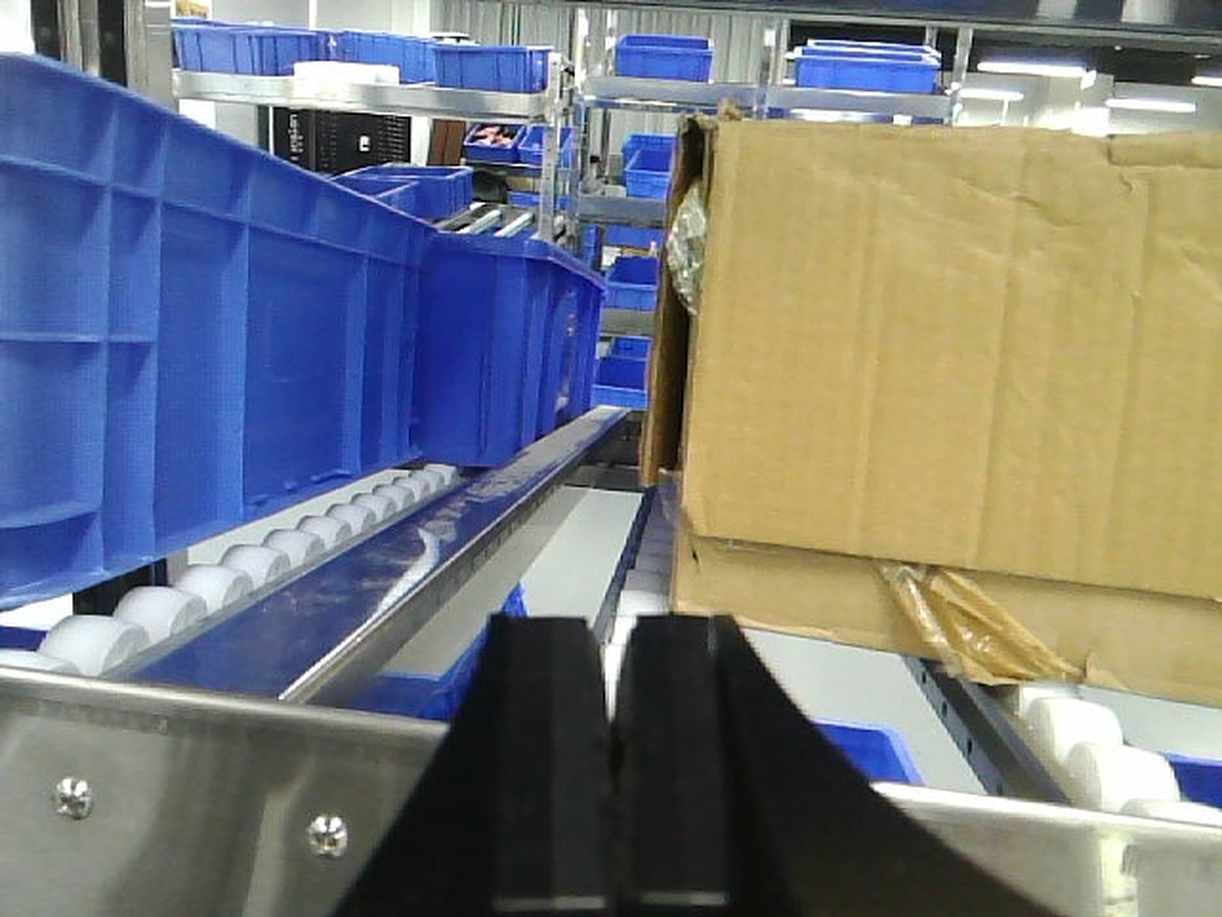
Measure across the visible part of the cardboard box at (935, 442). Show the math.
Actual span ~ 19.4 cm
Edges: (928, 657), (947, 128)
Span in the image = sqrt((947 - 928)**2 + (657 - 128)**2) = 529 px
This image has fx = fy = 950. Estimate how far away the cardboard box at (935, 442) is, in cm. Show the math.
Distance from the camera = focal length * actual span / span in the image = 950 * 19.4 / 529 = 34.8 cm
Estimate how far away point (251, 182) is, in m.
0.398
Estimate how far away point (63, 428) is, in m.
0.307
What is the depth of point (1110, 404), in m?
0.333
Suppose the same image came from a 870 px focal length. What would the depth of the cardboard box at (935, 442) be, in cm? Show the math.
Distance from the camera = focal length * actual span / span in the image = 870 * 19.4 / 529 = 31.9 cm
